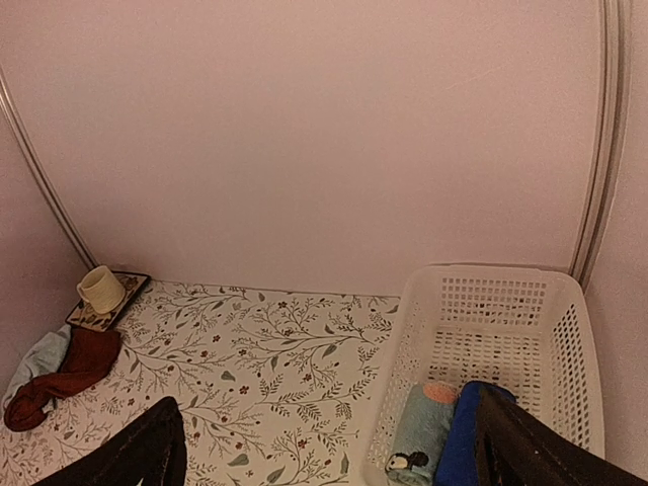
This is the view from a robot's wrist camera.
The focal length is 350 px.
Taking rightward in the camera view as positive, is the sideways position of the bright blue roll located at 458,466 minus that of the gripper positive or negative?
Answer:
positive
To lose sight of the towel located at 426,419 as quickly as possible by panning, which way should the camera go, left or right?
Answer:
left
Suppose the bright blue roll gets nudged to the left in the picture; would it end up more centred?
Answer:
yes
